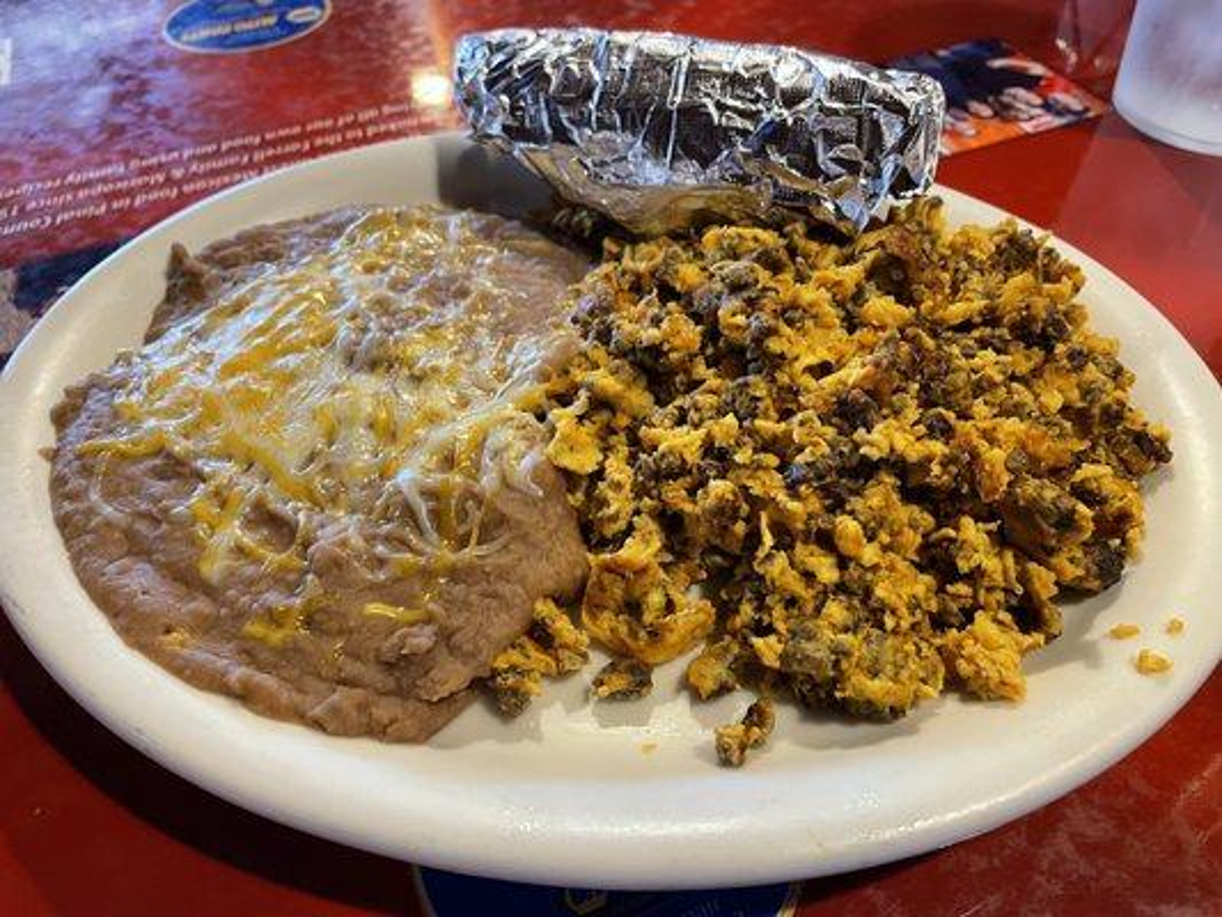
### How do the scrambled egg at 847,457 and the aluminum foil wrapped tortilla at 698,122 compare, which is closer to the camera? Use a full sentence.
Out of the scrambled egg at 847,457 and the aluminum foil wrapped tortilla at 698,122, closest to the camera is the scrambled egg.

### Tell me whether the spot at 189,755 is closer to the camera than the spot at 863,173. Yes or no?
Yes.

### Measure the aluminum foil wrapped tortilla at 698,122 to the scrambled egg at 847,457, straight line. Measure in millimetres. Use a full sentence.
The estimated distance from the scrambled egg at 847,457 to the aluminum foil wrapped tortilla at 698,122 is 119 mm.

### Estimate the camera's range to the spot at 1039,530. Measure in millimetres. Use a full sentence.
The camera is separated from the spot at 1039,530 by 355 mm.

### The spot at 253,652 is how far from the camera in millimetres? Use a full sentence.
In this image, the depth of the spot at 253,652 is roughly 360 mm.

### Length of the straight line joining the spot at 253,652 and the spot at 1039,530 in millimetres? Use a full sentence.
Measured point to point, the spot at 253,652 and the spot at 1039,530 are 195 mm apart.

